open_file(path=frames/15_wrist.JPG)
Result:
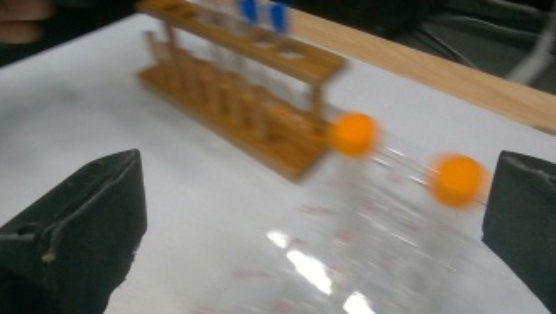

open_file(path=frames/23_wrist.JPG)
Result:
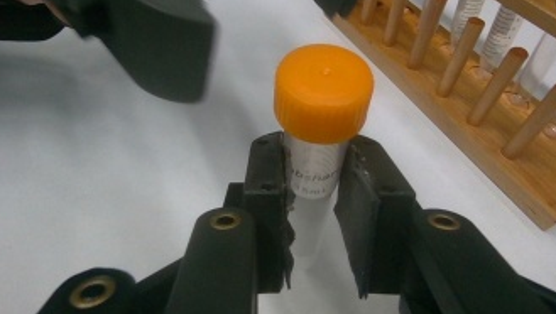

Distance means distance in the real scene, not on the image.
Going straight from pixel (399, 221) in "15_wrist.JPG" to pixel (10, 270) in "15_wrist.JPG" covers 25.1 cm.
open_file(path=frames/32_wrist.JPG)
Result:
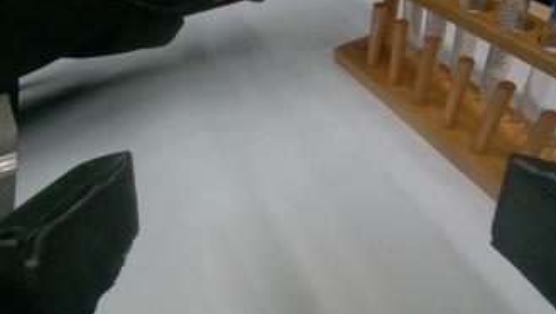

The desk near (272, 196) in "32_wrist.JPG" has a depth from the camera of 26.3 cm.
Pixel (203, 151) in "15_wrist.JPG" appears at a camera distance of 33.8 cm.
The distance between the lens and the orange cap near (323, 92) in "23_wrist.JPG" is 6.0 cm.
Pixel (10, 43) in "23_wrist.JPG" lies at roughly 30.5 cm from the camera.
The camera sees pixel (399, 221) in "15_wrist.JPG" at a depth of 26.9 cm.
